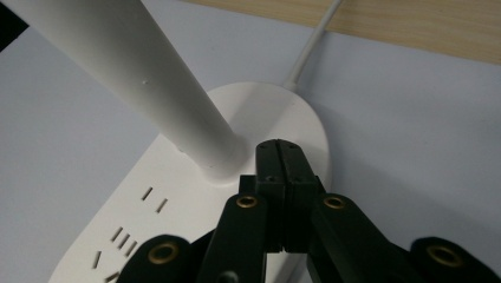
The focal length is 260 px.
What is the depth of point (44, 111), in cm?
25.8
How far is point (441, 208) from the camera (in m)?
0.117
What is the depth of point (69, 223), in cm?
18.1
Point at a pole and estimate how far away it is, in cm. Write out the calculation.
Location: (135, 77)
Edges: (114, 93), (165, 35)
Span in pixels = √((165 - 114)² + (93 - 35)²) = 77 px
Physical span ≈ 2.1 cm
Depth = focal length × physical span / span in pixels = 260 × 2.1 / 77 = 7.1 cm
